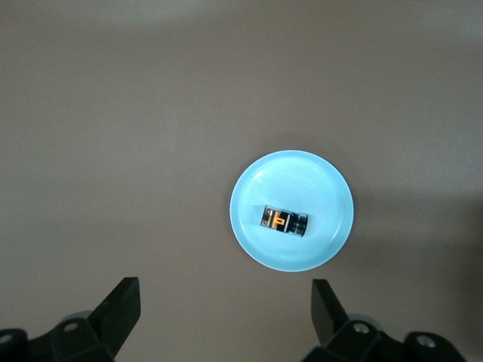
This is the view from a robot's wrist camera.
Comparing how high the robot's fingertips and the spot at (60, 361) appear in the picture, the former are higher.
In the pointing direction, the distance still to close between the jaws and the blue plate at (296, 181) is 29.7 cm.
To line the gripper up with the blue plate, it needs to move 9.1 cm right.
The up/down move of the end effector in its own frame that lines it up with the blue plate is 4.1 cm up.
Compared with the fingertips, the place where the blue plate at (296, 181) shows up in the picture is higher.
